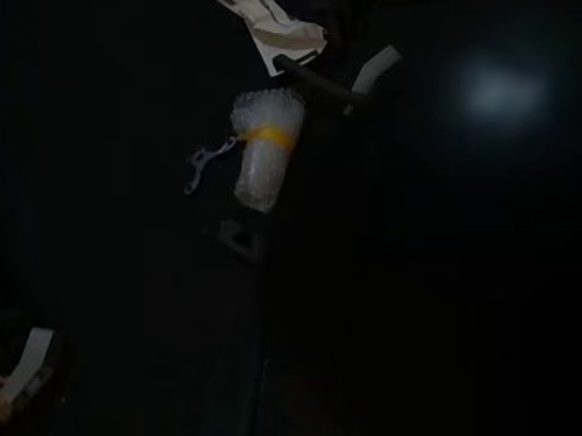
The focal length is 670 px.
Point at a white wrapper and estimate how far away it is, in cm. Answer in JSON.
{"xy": [265, 117], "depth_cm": 81.9}
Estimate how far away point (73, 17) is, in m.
1.063
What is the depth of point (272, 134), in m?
0.808
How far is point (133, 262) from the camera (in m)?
0.839
